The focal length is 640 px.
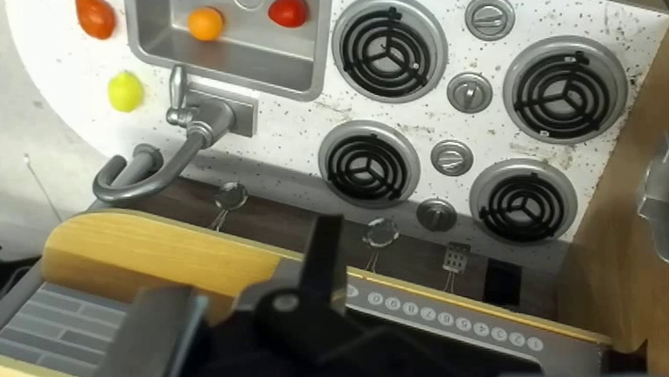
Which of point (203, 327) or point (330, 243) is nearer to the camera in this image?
point (203, 327)

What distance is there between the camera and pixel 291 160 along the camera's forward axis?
0.83 metres

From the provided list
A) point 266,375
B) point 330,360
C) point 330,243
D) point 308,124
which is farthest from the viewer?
point 308,124

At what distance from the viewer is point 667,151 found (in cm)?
44.2

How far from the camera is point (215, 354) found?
0.375ft

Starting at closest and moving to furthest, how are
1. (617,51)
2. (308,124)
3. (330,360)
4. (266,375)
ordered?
(330,360)
(266,375)
(617,51)
(308,124)

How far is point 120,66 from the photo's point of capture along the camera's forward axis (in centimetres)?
85.8

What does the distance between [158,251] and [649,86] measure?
19.93 inches

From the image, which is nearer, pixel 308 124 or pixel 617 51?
pixel 617 51

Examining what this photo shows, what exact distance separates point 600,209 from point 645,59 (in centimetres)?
16.9

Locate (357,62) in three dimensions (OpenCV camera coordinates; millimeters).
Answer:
(25, -136, 690)

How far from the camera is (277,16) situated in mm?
743

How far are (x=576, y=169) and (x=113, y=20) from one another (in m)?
0.58

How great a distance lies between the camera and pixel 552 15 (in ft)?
1.95

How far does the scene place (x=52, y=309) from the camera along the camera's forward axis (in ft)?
2.17

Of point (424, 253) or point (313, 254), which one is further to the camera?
point (424, 253)

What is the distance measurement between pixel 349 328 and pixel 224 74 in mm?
709

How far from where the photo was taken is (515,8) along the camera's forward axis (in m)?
0.60

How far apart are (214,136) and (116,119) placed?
179 millimetres

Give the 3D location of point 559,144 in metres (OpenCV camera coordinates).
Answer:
(0.247, -0.049, 0.683)

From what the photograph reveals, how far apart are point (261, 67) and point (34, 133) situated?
1.36 meters

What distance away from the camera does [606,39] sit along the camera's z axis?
23.35 inches

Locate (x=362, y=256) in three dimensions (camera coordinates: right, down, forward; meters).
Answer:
(0.037, 0.085, 0.809)
